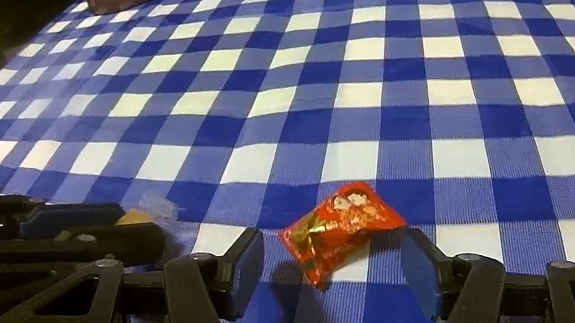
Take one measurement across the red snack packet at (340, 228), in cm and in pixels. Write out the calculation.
Real span ≈ 4.2 cm
Edges: (297, 261), (381, 199)
Apparent span = √((381 - 297)² + (261 - 199)²) = 104 px
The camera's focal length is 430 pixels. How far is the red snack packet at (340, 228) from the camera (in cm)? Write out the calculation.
Depth = focal length · real span / apparent span = 430 · 4.2 / 104 = 17.4 cm
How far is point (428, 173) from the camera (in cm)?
20.0
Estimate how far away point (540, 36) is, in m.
0.28
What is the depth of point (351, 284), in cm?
16.1
